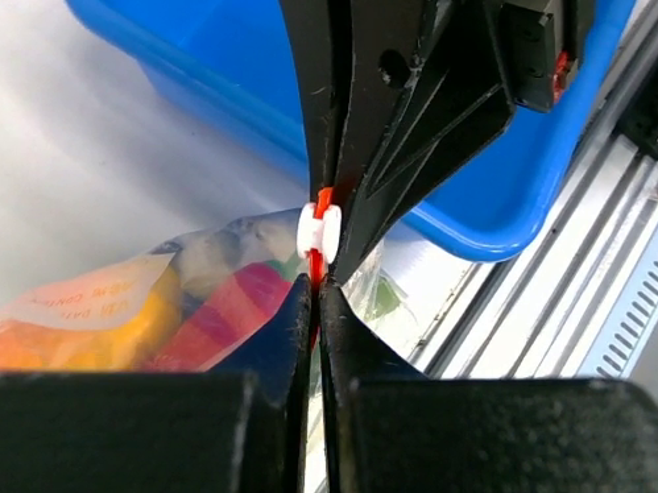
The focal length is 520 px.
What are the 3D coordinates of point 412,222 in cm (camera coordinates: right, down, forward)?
(4.6, -1.4, 28.6)

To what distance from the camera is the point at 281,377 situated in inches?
3.12

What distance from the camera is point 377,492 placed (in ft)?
0.105

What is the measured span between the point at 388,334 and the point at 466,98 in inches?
10.44

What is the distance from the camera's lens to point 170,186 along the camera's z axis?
1.222 ft

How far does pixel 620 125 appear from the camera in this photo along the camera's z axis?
1.552ft

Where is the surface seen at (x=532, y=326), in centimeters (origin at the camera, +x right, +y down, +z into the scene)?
(16.1, 6.3, 41.3)

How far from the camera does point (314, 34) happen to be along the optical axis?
130 millimetres

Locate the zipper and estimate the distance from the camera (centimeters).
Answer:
(314, 262), 14.4 centimeters

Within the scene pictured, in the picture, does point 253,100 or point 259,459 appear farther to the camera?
point 253,100

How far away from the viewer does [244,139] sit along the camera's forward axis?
0.353 m

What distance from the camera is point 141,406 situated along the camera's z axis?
3.4cm

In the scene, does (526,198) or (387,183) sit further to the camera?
(526,198)

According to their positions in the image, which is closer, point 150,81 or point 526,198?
point 526,198

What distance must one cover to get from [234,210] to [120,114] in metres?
0.112

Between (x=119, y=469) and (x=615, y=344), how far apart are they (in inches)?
18.46

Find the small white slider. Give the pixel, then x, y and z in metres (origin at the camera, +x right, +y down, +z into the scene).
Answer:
[317,228], at (-0.003, -0.005, 0.141)

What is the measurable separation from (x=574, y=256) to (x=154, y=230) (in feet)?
1.110

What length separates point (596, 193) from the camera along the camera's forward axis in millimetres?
454
